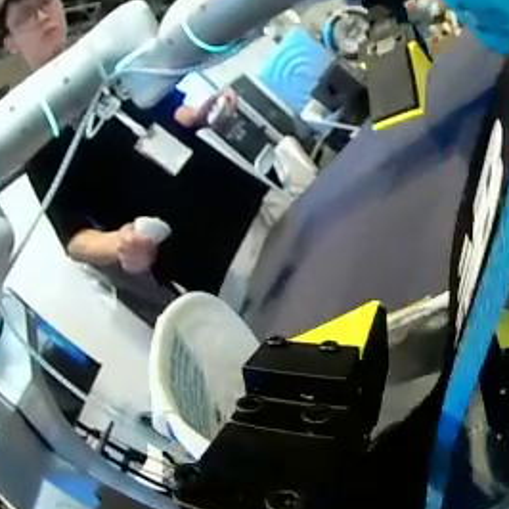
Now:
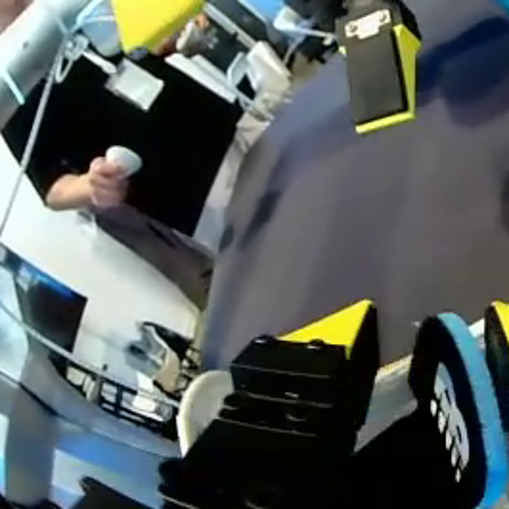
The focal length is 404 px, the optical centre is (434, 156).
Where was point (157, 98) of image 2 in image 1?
[186, 165]
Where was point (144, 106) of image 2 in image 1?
[173, 171]
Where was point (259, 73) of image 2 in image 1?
[286, 166]
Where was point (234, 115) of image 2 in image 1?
[260, 190]
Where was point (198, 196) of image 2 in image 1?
[221, 263]
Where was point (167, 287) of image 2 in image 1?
hidden
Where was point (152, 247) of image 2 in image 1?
hidden
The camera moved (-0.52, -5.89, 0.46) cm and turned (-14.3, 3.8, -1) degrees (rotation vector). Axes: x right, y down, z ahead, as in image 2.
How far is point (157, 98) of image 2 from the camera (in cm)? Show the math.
Match in image 1: (186, 165)
Lens distortion: too large to triangulate
Depth by eye ≈ 71.9 cm
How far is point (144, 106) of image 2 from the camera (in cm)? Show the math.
Match in image 1: (173, 171)
Lens distortion: too large to triangulate
Depth by eye ≈ 69.4 cm
